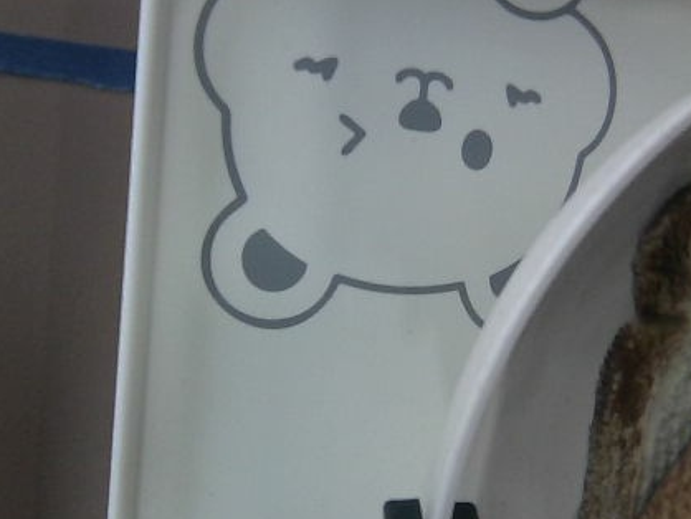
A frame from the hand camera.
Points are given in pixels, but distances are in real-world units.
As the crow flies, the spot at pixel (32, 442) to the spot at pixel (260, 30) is 11.4 centimetres.
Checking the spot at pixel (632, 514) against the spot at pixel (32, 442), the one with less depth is the spot at pixel (632, 514).
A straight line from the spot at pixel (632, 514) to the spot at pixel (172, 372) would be 11.2 centimetres long.
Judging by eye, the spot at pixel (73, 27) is 17.8 centimetres from the camera.
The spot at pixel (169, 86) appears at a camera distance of 18.3 centimetres.
